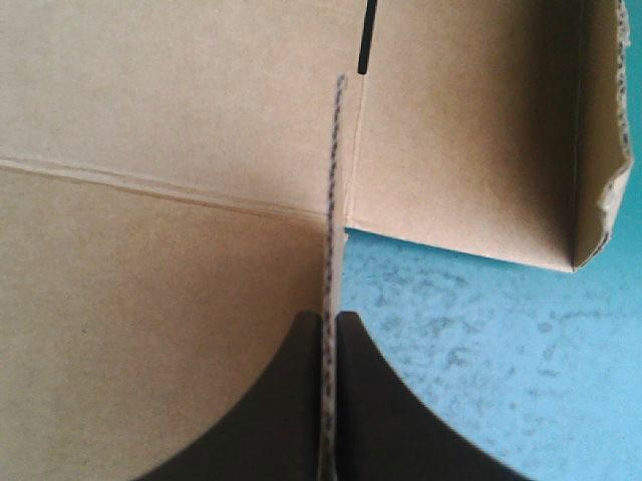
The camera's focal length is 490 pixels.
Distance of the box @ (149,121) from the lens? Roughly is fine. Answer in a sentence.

The z-distance from the camera to the box @ (149,121) is 8 inches.

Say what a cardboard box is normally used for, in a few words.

Storing or shipping items

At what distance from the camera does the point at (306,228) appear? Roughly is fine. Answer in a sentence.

From the viewpoint of this photo, the point at (306,228) is 8 inches away.

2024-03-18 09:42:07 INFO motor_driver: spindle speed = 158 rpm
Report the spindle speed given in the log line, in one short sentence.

The spindle speed is 158 rpm.

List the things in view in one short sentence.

There are brown cardboard flaps, a blue surface, a thin black object at the top and dark gripper fingers.

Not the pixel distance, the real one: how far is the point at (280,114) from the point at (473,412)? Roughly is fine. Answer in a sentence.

The distance separating the point at (280,114) and the point at (473,412) is roughly 6 inches.

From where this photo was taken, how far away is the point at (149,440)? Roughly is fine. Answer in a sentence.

From where the picture was taken, the point at (149,440) is about 7 inches away.

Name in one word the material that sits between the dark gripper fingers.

Cardboard

